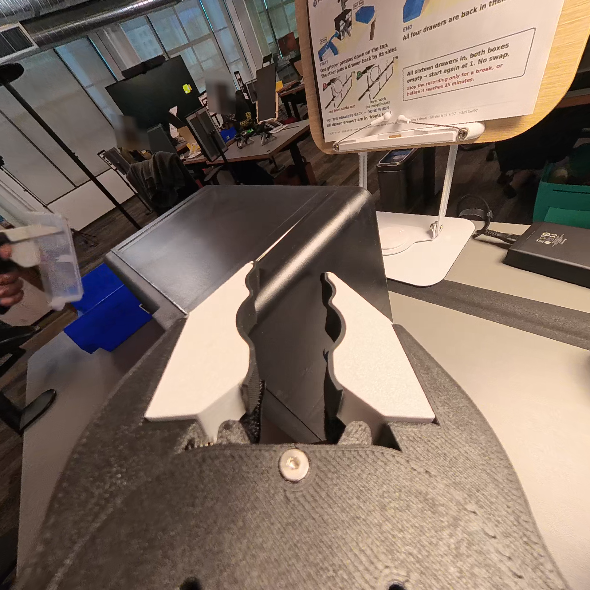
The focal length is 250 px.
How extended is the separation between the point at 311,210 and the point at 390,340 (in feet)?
0.42

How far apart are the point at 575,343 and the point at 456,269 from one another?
5.88 inches

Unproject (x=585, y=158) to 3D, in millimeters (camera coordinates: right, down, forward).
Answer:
(1584, -742, 1348)

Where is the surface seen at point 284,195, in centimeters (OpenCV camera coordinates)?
(-0.9, -8.8, 22.1)

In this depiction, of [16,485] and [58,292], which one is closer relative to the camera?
[58,292]

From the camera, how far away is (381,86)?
0.34m

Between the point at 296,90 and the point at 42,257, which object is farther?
the point at 296,90

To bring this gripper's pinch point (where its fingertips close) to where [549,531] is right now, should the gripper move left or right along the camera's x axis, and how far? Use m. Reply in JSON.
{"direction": "right", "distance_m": 0.186}

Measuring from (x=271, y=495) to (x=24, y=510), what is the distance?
1.805 feet

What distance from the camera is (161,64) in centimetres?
489.6

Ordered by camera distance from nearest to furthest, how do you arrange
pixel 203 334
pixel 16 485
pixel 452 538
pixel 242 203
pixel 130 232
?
pixel 452 538, pixel 203 334, pixel 242 203, pixel 16 485, pixel 130 232

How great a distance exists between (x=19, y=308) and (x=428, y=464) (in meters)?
4.17

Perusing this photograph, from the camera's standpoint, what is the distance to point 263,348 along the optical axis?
5.87 inches

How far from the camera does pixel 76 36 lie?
15.049 ft

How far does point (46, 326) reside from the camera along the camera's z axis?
9.630ft

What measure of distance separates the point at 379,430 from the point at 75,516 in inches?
2.59

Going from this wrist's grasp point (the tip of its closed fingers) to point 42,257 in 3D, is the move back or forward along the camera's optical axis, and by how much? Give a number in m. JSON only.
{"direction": "forward", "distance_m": 0.238}

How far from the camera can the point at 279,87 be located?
153.57 inches

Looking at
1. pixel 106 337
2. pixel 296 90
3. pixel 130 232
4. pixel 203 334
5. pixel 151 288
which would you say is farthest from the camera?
pixel 130 232

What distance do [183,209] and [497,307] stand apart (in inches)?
15.50

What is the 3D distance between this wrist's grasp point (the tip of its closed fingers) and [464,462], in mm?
117

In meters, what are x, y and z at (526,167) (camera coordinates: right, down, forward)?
(1.425, -0.784, 1.524)

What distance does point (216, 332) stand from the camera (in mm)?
88

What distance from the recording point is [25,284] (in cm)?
264.1

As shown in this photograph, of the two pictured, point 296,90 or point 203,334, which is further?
point 296,90

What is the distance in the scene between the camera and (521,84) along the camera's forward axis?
9.73 inches

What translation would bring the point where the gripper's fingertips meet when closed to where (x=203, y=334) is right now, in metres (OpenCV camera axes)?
(-0.031, 0.029, -0.066)
